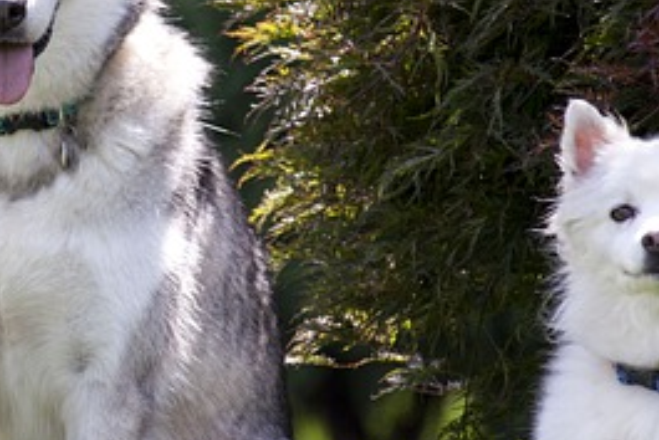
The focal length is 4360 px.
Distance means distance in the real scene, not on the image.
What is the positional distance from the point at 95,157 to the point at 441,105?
3.03ft

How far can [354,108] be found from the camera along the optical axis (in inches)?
432

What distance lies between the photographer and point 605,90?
10448 millimetres

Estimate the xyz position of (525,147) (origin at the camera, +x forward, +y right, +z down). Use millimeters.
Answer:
(10690, 482, -177)

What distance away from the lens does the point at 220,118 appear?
731 inches

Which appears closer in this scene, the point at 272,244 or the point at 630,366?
the point at 630,366

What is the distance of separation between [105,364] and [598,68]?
134 centimetres

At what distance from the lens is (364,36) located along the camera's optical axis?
10.9 m

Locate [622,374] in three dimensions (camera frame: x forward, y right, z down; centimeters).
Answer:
(981, 66, 35)

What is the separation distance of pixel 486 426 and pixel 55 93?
2.61m

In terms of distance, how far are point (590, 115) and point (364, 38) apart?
4.55 feet

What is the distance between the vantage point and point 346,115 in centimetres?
1102

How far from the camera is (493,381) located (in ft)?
40.5

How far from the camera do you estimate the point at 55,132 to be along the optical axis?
1022cm

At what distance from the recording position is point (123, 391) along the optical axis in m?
10.1

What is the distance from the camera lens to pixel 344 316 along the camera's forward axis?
11923 mm

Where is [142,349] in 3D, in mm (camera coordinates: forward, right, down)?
(10194, -436, 302)

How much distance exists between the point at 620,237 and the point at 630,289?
0.63ft

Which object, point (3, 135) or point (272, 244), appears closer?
point (3, 135)

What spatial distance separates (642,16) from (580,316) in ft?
2.30
